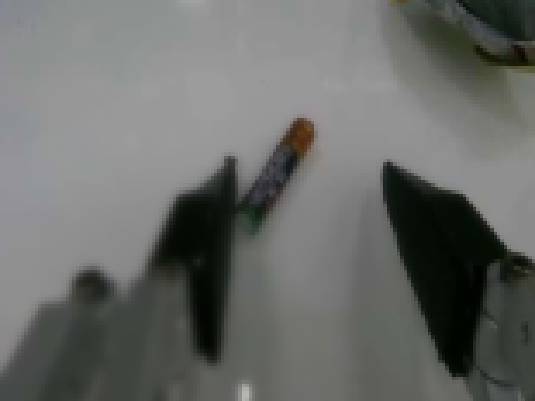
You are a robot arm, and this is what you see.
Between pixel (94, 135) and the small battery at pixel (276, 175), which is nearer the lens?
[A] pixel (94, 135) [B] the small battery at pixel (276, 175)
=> [B] the small battery at pixel (276, 175)
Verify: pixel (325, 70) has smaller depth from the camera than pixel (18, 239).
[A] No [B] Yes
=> [A] No
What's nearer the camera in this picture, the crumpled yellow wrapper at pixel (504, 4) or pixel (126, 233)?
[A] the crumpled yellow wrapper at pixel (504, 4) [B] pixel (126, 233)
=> [B] pixel (126, 233)
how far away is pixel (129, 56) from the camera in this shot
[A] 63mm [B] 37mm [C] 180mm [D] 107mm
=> [C] 180mm
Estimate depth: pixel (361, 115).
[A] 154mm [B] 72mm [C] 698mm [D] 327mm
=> [A] 154mm
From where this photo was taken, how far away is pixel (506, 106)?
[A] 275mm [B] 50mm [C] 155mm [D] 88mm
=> [C] 155mm
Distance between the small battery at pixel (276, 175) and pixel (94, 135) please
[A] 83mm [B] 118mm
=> [A] 83mm
